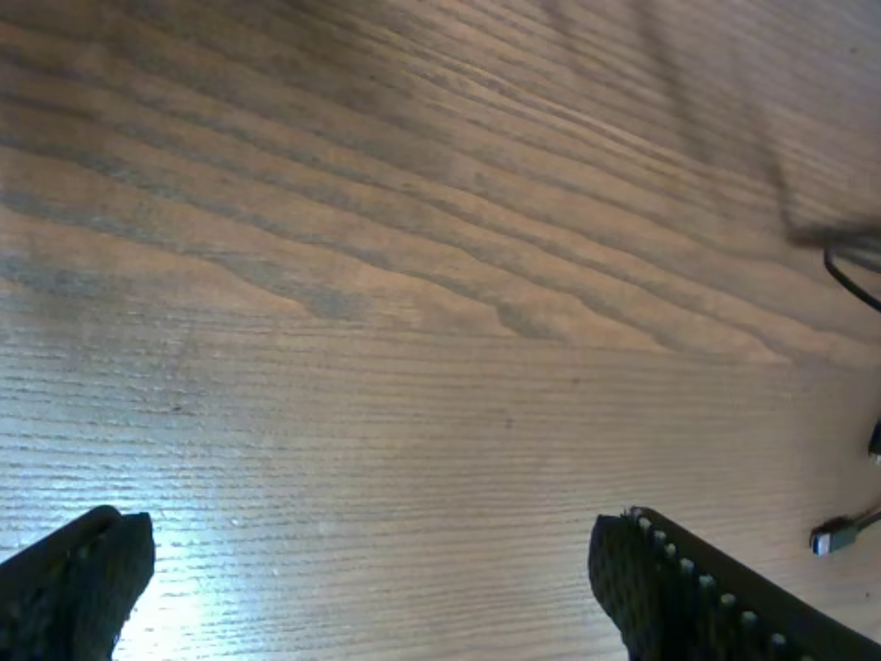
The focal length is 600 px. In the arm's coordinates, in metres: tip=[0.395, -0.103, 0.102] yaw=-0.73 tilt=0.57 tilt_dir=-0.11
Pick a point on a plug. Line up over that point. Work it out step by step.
Plug: pixel (834, 535)
Spot straight below the gripper: (214, 392)
Gap right in the picture ≈ 0.384 m
Gap up in the picture ≈ -0.131 m
Picture right, in the arm's axes = (cos(yaw), sin(yaw)) = (cos(-0.73), sin(-0.73)) = (0.745, -0.667)
Picture up, in the arm's axes = (-sin(yaw), cos(yaw)) = (0.667, 0.745)
Move = gap right × picture right + gap up × picture up = 0.384 × (0.745, -0.667) + (-0.131) × (0.667, 0.745) = (0.199, -0.354) m
New position = tip + move = (0.395, -0.103) + (0.199, -0.354) = (0.594, -0.457) m
Distance to move = √(0.199² + (-0.354)²) = 0.406 m
Lined up before moving (within 0.02 m)? 0.406 ≥ 0.02, so no
